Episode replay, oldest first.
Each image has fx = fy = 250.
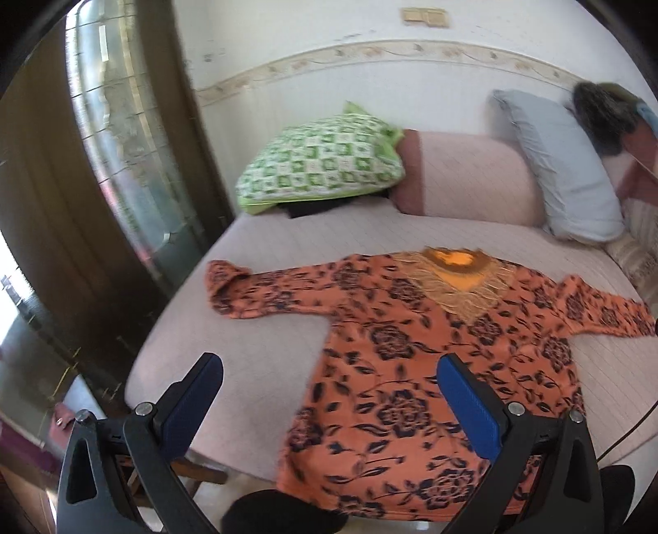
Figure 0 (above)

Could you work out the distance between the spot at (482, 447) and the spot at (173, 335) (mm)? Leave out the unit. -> 579
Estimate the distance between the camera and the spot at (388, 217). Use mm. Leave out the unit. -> 698
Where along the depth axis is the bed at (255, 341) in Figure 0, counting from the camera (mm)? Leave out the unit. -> 438
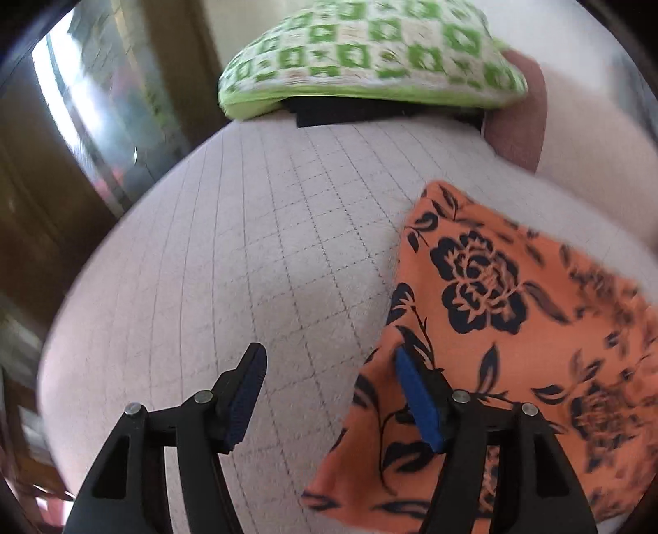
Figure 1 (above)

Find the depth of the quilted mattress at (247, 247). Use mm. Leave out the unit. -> 240
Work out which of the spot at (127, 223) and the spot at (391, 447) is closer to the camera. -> spot at (391, 447)
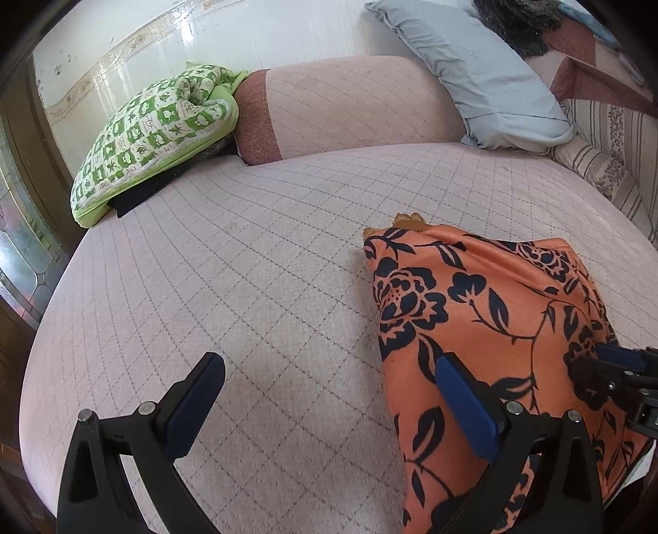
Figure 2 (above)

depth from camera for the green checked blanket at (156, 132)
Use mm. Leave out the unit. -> 296
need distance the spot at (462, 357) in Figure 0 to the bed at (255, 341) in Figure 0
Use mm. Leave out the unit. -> 353
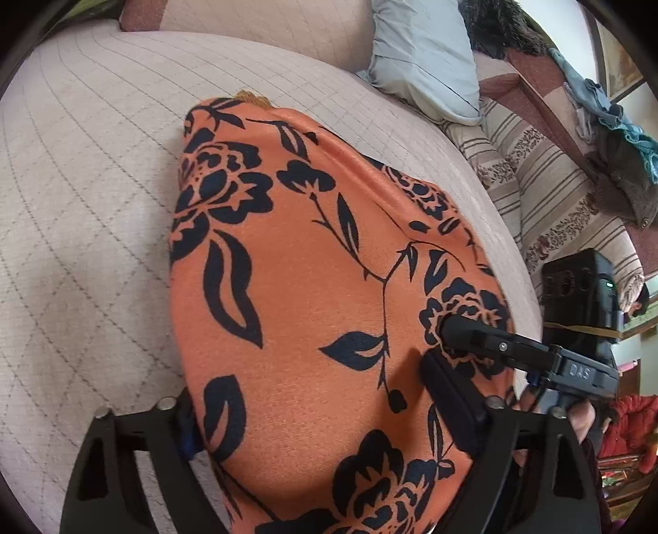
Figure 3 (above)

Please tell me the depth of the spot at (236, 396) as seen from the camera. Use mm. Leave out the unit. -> 63
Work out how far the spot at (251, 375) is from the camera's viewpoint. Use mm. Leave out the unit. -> 66
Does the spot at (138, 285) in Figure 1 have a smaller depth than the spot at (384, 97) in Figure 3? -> Yep
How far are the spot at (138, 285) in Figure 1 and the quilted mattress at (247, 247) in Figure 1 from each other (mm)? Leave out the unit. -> 144
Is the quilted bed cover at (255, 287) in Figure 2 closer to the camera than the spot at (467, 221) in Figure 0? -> Yep
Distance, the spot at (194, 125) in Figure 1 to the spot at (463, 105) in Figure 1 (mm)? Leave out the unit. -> 818
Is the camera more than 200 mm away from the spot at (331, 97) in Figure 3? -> Yep
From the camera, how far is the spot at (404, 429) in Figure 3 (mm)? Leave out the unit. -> 87
